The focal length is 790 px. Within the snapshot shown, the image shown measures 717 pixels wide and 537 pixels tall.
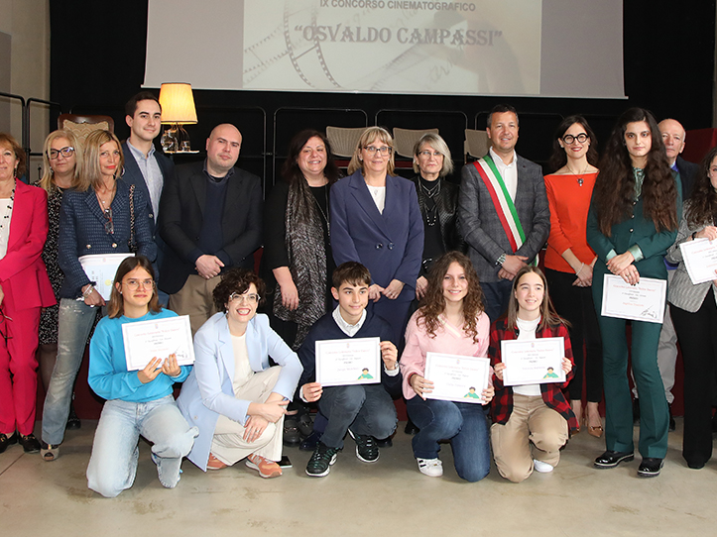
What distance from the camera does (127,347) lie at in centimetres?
323

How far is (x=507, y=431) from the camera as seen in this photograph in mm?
3266

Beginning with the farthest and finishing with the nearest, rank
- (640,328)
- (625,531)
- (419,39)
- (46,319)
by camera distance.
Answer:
(419,39), (46,319), (640,328), (625,531)

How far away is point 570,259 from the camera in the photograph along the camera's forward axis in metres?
3.50

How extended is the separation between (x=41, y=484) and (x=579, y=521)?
2.11 m

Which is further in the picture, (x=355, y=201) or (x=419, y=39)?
(x=419, y=39)

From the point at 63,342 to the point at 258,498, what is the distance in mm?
1153

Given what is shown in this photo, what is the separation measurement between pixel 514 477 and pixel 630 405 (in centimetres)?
61

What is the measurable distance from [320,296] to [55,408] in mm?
1217

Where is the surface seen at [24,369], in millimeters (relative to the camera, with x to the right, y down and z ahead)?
(-1443, 435, 3668)

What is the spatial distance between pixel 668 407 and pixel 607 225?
0.97 meters

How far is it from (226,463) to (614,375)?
169 cm

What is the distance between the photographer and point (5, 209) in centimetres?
366

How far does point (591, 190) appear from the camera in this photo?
354 cm

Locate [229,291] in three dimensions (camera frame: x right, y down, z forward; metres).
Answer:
(-0.52, 0.09, 3.34)

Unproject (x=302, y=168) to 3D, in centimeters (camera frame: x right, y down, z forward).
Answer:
(-25, -46, 365)

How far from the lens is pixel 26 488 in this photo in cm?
330

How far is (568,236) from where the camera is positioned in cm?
360

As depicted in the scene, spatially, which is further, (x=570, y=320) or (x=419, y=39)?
(x=419, y=39)

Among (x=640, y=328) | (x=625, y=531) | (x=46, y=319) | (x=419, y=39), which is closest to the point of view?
(x=625, y=531)

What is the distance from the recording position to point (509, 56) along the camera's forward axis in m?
7.66

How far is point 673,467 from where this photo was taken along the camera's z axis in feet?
10.8

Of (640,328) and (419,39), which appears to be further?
(419,39)
